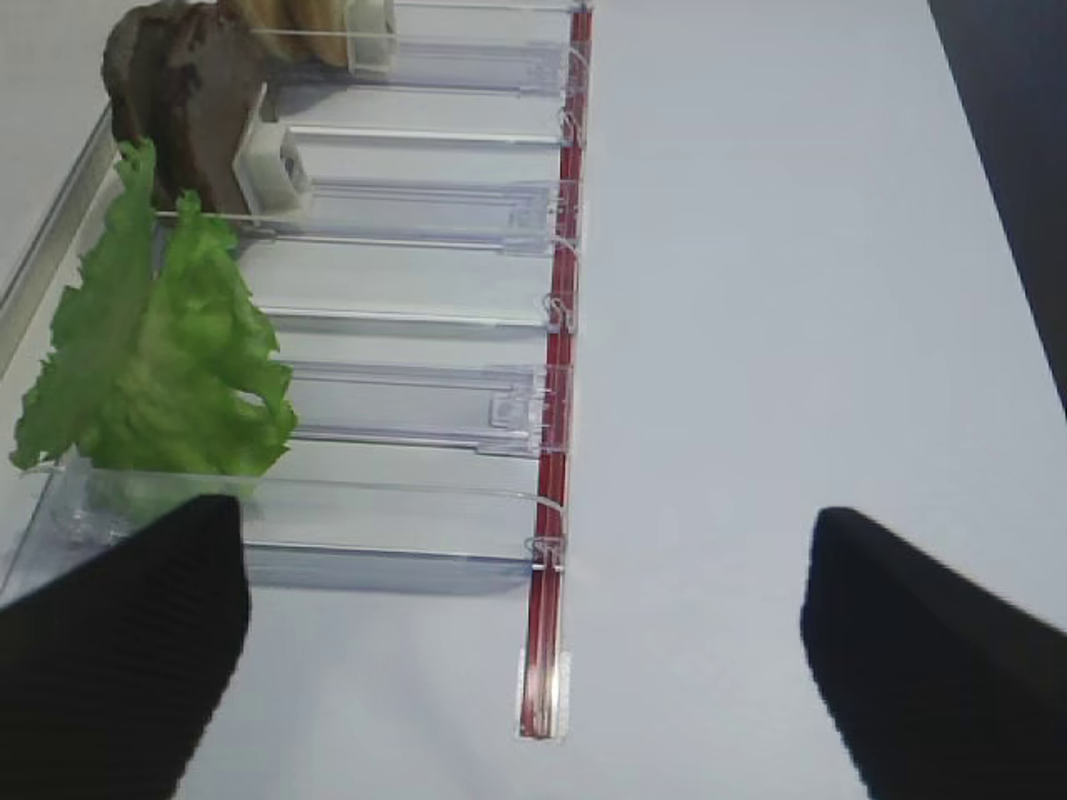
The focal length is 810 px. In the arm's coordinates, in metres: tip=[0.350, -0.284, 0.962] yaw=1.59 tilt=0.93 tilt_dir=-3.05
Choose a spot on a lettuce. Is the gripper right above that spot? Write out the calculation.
Lettuce: pixel (157, 359)
Where the gripper would land: (577, 721)
Offset right in the image ≈ -0.132 m
Offset up in the image ≈ 0.103 m
Image right, in the arm's axes = (cos(yaw), sin(yaw)) = (cos(1.59), sin(1.59)) = (-0.019, 1.000)
Image up, in the arm's axes = (-sin(yaw), cos(yaw)) = (-1.000, -0.019)
Move = offset right × image right + offset up × image up = -0.132 × (-0.019, 1.000) + 0.103 × (-1.000, -0.019) = (-0.100, -0.134) m
New position = tip + move = (0.350, -0.284) + (-0.100, -0.134) = (0.250, -0.418) m
Distance to move = √((-0.100)² + (-0.134)²) = 0.167 m
Lined up (within 0.02 m)? 0.167 ≥ 0.02, so no
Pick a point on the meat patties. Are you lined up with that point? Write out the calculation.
Meat patties: pixel (185, 84)
Where the gripper would land: (577, 721)
Offset right in the image ≈ -0.136 m
Offset up in the image ≈ 0.209 m
Image right, in the arm's axes = (cos(yaw), sin(yaw)) = (cos(1.59), sin(1.59)) = (-0.019, 1.000)
Image up, in the arm's axes = (-sin(yaw), cos(yaw)) = (-1.000, -0.019)
Move = offset right × image right + offset up × image up = -0.136 × (-0.019, 1.000) + 0.209 × (-1.000, -0.019) = (-0.206, -0.140) m
New position = tip + move = (0.350, -0.284) + (-0.206, -0.140) = (0.144, -0.424) m
Distance to move = √((-0.206)² + (-0.140)²) = 0.249 m
Lined up (within 0.02 m)? 0.249 ≥ 0.02, so no
